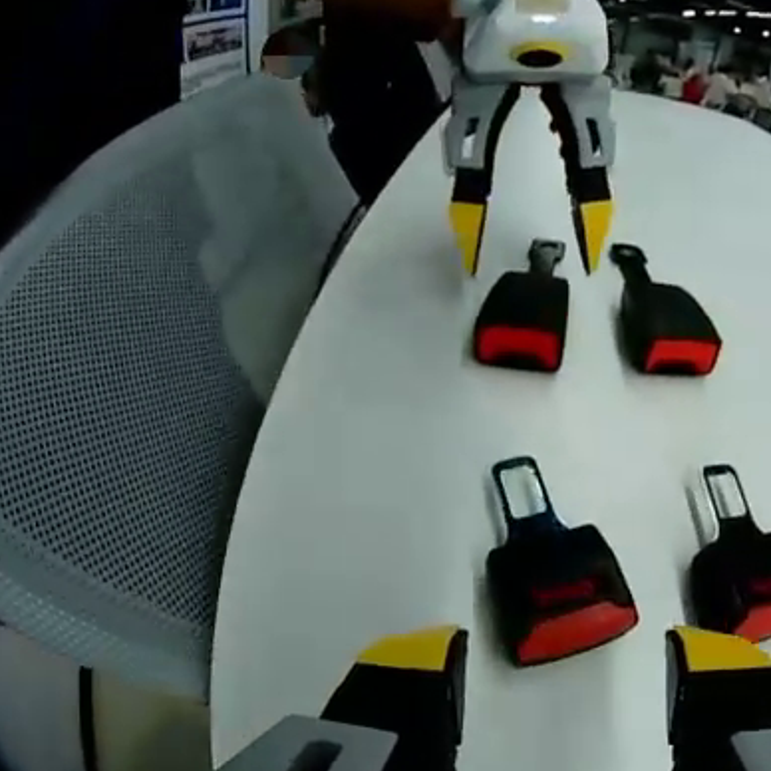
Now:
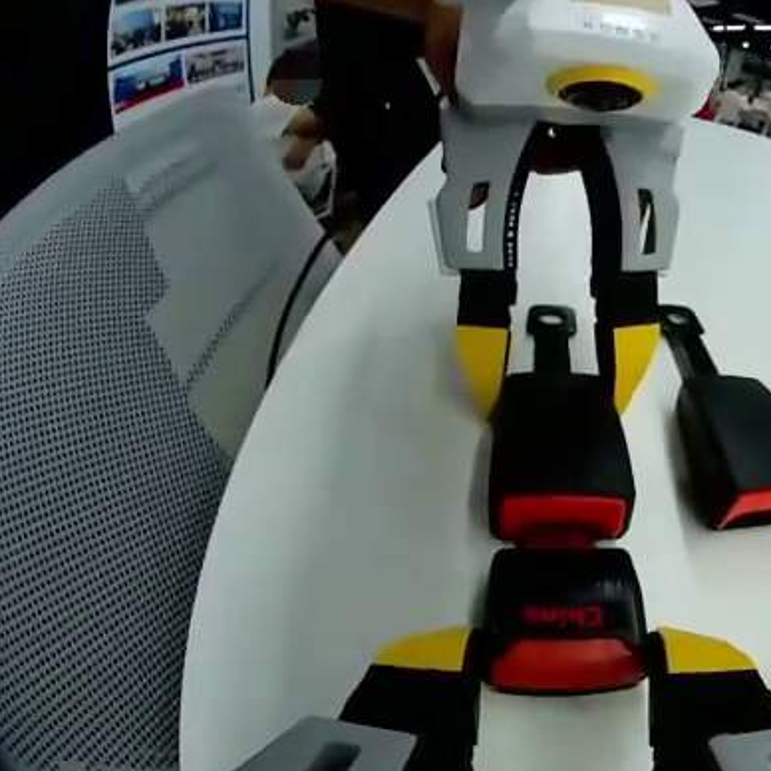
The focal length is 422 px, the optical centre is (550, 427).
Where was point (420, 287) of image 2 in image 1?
[433, 229]
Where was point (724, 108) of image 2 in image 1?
[711, 91]
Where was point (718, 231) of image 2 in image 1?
[673, 195]
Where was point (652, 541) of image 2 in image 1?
[593, 376]
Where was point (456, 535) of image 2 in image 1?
[465, 371]
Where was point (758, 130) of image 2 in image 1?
[743, 113]
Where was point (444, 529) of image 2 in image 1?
[457, 368]
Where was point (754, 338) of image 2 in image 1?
[688, 269]
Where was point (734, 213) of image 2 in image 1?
[691, 182]
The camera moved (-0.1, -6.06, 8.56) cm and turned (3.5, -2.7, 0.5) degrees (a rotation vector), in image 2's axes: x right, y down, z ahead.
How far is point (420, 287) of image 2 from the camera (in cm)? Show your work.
Same point in image 1: (433, 229)
Lens distortion: too large to triangulate
Estimated depth ≈ 27.3 cm
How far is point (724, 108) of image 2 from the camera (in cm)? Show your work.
Same point in image 1: (711, 91)
Lens distortion: too large to triangulate
Estimated depth ≈ 364.4 cm
